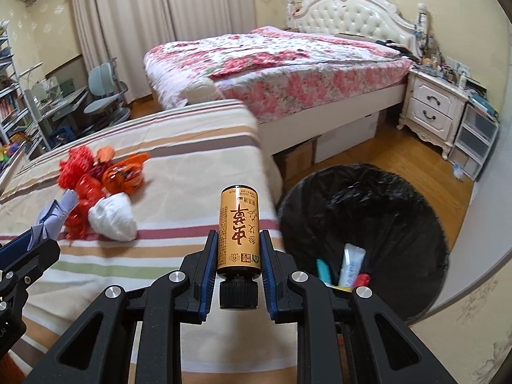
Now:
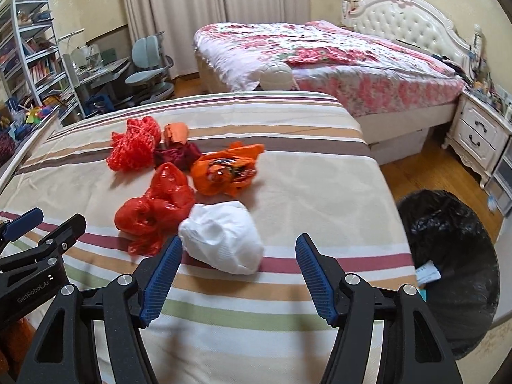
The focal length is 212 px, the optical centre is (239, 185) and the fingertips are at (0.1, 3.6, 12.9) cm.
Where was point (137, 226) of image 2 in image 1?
[70, 219]
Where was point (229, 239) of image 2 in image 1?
[108, 214]
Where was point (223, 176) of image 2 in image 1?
[117, 179]
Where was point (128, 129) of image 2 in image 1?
[69, 157]
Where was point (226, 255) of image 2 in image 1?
[107, 225]
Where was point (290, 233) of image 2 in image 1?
[162, 213]
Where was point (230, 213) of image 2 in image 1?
[113, 199]
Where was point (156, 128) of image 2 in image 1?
[89, 153]
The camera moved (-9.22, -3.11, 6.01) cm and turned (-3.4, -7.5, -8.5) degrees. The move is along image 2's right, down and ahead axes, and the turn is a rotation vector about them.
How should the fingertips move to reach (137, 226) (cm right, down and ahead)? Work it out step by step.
Same point in image 1: (70, 219)
Lens distortion: significant, but it mostly cancels in the depth
Corrected for the turn = (70, 219) rotated by (3.4, 7.5, 8.5) degrees = (110, 183)
Shift in y = 183 - 226 = -43 px
Pixels from centre = 183 - 185 = -2 px
Depth = (focal length * move down - pixels from centre * move ahead) / shift = (212 * (-3.11) - (-2) * 6.01) / (-43) = (-659.32 - (-12.02)) / (-43) = -647.3 / (-43) = 15.1 cm
Right of the camera: about -8.1 cm
Down from the camera: about 3.2 cm
From the fingertips = (right, down, depth) - fingertips = (-8.1, 3.2, 15.1) - (0.1, 3.6, 12.9) = (-8.2, -0.4, 2.2) cm
Would the fingertips close on that exact spot? no
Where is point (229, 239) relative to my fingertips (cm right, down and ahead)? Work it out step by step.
Same point in image 1: (108, 214)
Lens distortion: too large to triangulate
Estimated depth: about 11.9 cm
Right of the camera = (x - centre x) * depth / focal length = (229 - 239) * 11.9 / 212 = -0.6 cm
Down from the camera = (y - centre y) * depth / focal length = (239 - 185) * 11.9 / 212 = 3.0 cm
From the fingertips = (right, down, depth) - fingertips = (-0.6, 3.0, 11.9) - (0.1, 3.6, 12.9) = (-0.7, -0.6, -1.0) cm
Would the fingertips close on that exact spot? yes
